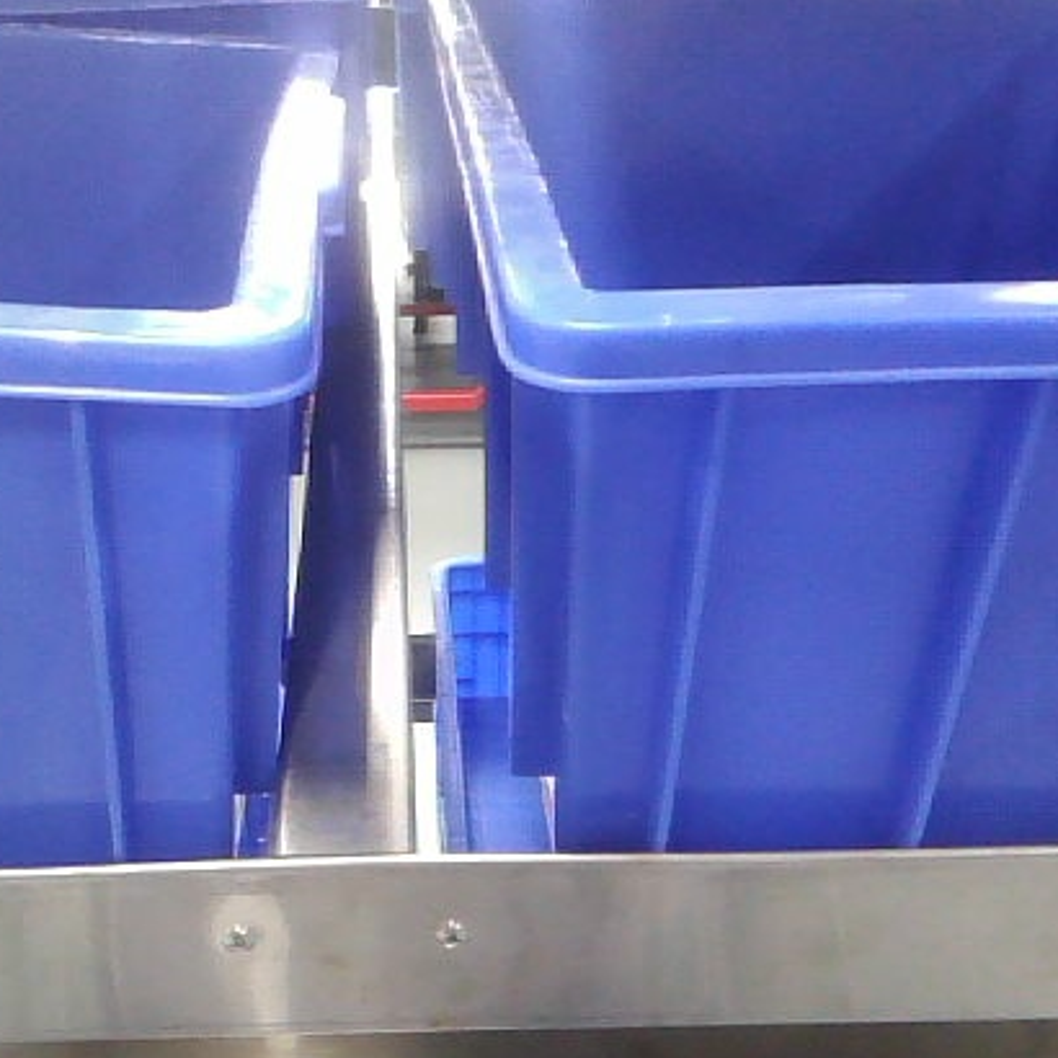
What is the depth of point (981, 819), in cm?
34.5
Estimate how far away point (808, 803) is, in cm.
33.9
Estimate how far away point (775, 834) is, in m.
0.345
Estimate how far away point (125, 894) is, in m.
0.332
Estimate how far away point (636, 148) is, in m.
0.684
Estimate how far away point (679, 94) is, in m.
0.671
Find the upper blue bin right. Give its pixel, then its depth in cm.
(868, 367), 25.5 cm
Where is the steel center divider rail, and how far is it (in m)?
(347, 785), 0.358 m
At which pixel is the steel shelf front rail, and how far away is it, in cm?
(303, 984), 35.5 cm
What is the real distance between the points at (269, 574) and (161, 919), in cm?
9.7
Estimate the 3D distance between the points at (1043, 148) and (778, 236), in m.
0.145
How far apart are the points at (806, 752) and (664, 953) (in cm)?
6.9
